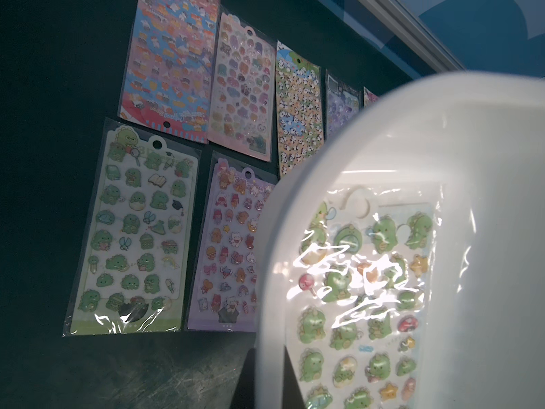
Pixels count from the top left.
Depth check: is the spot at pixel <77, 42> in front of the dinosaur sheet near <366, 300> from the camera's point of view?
No.
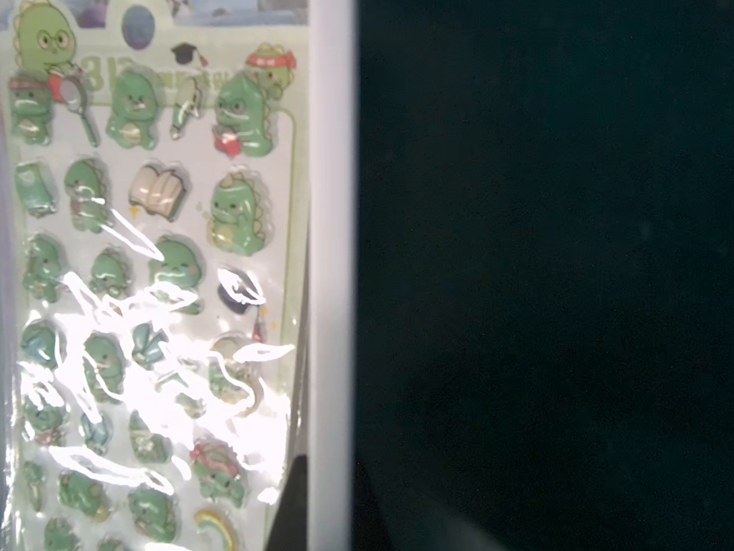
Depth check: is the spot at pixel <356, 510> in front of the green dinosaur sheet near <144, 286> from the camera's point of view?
Yes.
